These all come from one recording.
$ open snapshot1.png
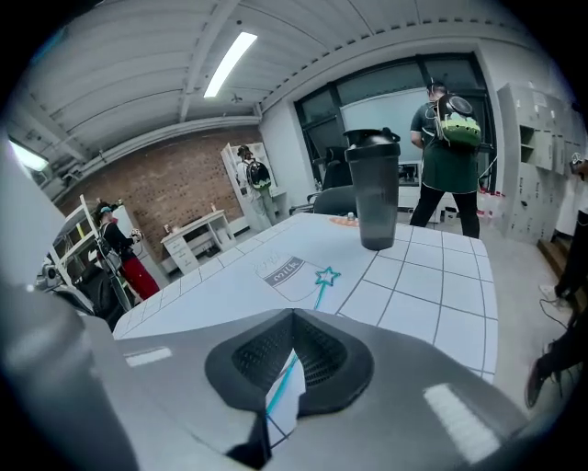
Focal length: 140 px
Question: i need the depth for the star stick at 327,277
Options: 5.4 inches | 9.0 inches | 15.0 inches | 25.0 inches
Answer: 9.0 inches

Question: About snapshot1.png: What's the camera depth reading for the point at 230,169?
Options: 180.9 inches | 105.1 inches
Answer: 105.1 inches

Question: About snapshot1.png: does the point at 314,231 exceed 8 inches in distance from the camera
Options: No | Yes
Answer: Yes

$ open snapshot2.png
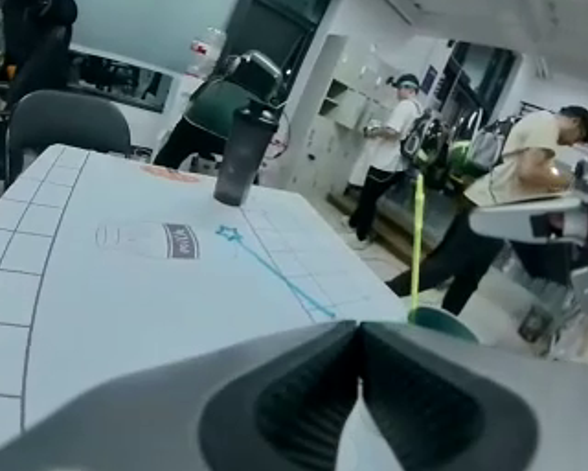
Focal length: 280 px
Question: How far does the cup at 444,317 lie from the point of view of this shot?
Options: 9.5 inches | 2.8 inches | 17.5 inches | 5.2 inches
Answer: 9.5 inches

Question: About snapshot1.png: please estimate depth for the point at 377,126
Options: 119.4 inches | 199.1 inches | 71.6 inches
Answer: 71.6 inches

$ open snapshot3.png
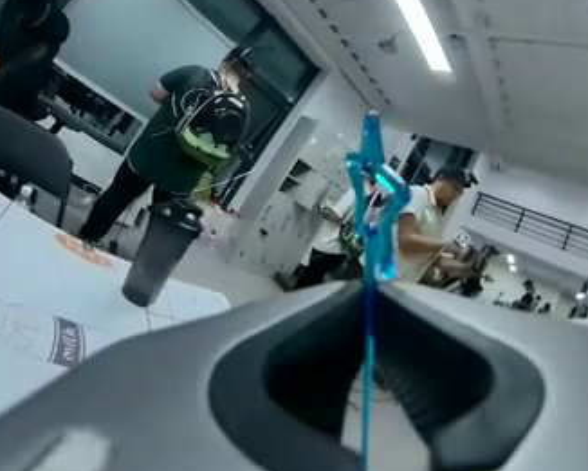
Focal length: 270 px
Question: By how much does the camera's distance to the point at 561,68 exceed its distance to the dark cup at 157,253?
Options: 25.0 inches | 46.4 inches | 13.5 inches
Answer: 25.0 inches

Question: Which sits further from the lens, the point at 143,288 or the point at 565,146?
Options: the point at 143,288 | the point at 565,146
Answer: the point at 565,146

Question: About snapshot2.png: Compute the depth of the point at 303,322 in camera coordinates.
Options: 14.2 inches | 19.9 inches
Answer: 14.2 inches

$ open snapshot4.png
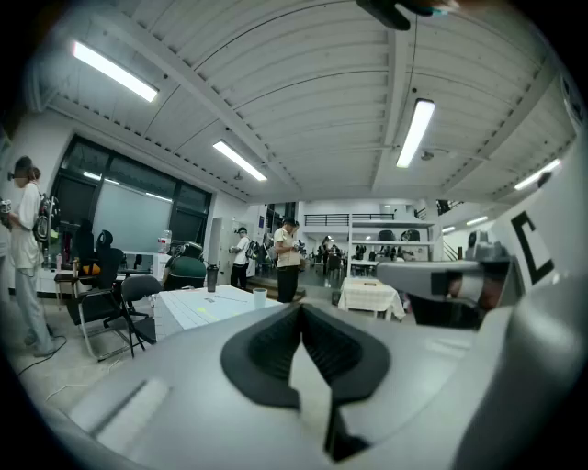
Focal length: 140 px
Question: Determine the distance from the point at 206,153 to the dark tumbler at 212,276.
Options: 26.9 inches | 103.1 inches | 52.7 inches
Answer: 103.1 inches

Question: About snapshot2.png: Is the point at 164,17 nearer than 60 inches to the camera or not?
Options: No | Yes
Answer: No

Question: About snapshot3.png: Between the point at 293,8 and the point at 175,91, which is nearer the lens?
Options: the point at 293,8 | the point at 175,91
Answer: the point at 175,91

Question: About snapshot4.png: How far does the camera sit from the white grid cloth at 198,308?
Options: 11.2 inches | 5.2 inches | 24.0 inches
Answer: 24.0 inches

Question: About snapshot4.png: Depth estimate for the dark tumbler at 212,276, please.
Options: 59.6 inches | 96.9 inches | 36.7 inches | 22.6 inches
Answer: 36.7 inches

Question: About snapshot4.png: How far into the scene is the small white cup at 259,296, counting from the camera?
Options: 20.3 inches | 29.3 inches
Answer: 29.3 inches

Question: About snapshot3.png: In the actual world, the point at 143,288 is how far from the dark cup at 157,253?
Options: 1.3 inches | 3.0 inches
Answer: 3.0 inches

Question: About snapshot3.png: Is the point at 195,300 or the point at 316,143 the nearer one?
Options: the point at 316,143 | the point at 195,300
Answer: the point at 195,300

